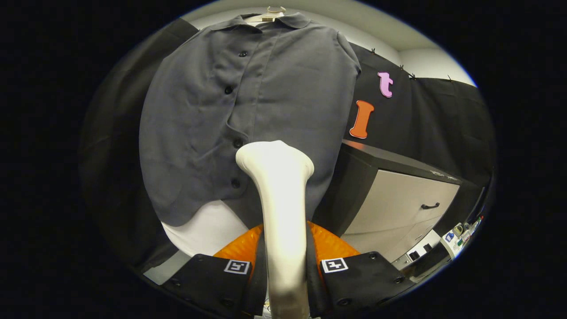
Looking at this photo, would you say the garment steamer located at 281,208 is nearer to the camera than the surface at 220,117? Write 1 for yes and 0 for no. 1
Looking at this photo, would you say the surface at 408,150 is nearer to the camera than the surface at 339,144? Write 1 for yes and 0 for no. 0
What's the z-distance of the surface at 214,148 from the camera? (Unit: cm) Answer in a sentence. From the viewpoint of this photo, the surface at 214,148 is 23.1 centimetres away.
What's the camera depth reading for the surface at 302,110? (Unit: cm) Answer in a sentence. From the viewpoint of this photo, the surface at 302,110 is 24.1 centimetres away.
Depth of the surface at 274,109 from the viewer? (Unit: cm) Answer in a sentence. The distance from the camera to the surface at 274,109 comes out to 23.7 centimetres.
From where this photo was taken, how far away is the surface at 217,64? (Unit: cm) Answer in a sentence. The camera sees the surface at 217,64 at a depth of 19.6 centimetres.
